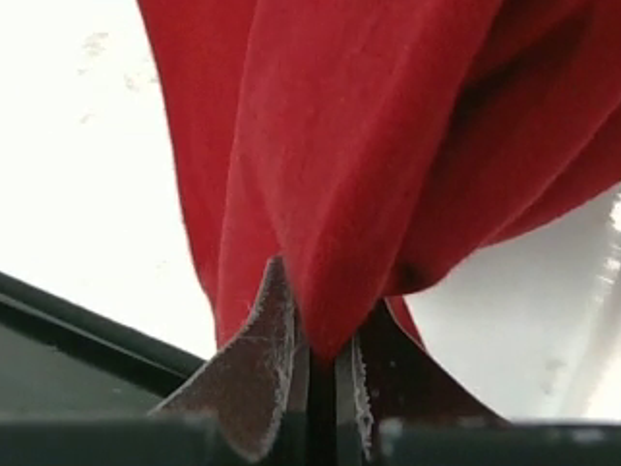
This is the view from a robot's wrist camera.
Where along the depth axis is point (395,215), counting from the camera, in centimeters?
10.6 cm
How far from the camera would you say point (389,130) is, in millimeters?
102 mm
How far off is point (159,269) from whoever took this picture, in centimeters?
37.1 cm
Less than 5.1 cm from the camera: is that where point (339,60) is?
no
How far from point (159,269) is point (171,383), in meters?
0.070 m
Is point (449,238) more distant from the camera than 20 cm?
no
